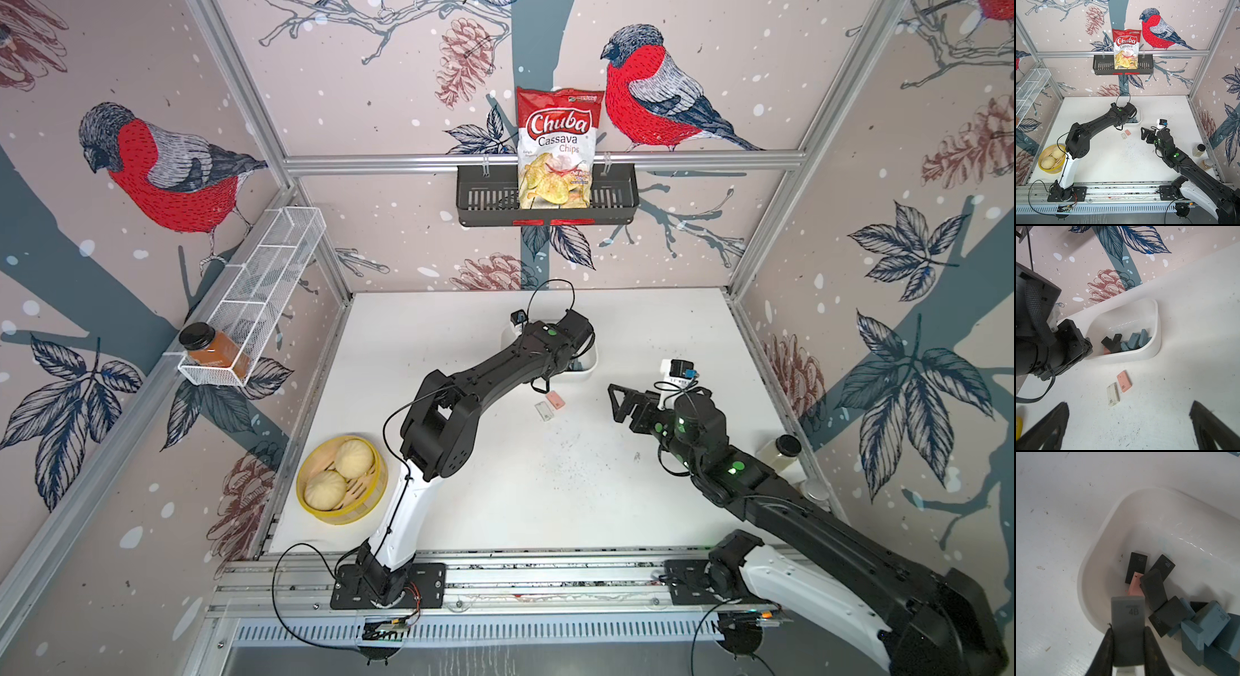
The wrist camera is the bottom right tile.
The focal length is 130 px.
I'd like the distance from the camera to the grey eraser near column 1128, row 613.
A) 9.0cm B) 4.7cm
A)
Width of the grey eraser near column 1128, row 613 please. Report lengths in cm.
2.2cm
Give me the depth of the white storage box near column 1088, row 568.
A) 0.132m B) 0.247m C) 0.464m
A)
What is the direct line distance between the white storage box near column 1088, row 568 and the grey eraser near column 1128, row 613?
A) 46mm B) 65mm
B)
